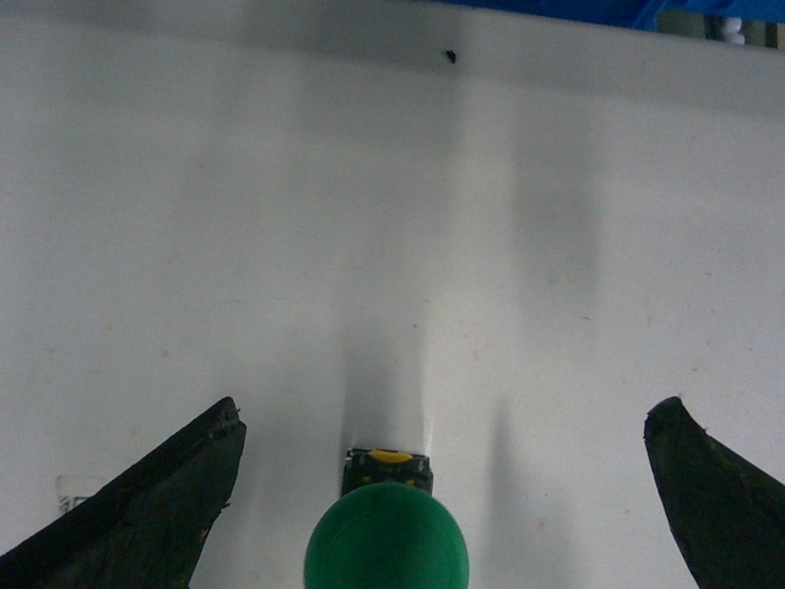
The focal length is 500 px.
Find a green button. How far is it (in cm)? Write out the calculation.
Position in the image: (385, 536)
Edges: (312, 535), (461, 535)
Size in pixels = 461 - 312 = 149 px
True size ~ 3.4 cm
Distance from the camera = focal length * true size / size in pixels = 500 * 3.4 / 149 = 11.4 cm
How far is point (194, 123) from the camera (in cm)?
20.2
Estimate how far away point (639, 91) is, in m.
0.22
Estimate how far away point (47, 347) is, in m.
0.19
